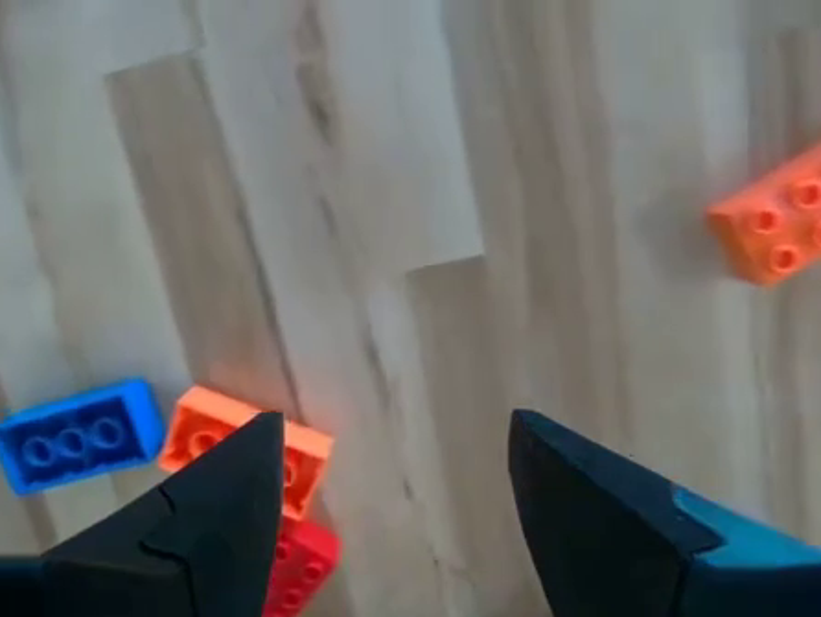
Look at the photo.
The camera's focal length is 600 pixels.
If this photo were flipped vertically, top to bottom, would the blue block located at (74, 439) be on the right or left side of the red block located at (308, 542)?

Left

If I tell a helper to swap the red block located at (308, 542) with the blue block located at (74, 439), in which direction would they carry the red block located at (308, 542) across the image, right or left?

Left

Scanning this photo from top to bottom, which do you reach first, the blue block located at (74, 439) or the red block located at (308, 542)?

The blue block

